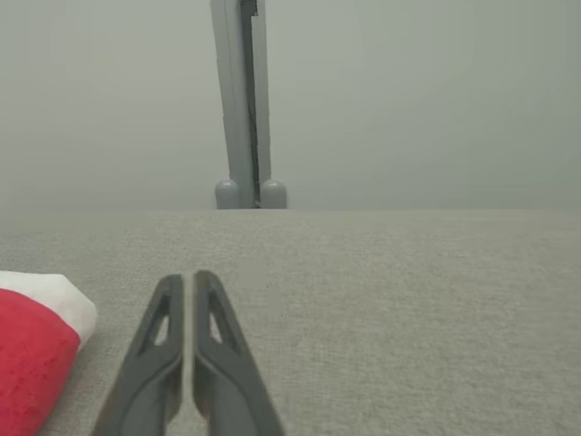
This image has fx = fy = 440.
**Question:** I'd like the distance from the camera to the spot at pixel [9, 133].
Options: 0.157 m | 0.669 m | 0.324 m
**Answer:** 0.669 m

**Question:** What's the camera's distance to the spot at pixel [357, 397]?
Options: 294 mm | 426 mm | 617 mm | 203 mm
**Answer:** 203 mm

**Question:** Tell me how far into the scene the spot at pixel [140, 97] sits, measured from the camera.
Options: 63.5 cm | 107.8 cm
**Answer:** 63.5 cm

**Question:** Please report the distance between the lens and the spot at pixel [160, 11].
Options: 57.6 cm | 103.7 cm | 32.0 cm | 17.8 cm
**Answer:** 57.6 cm

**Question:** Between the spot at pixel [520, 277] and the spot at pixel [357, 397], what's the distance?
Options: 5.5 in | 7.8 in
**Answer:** 5.5 in

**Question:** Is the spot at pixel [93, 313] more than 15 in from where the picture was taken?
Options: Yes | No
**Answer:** No

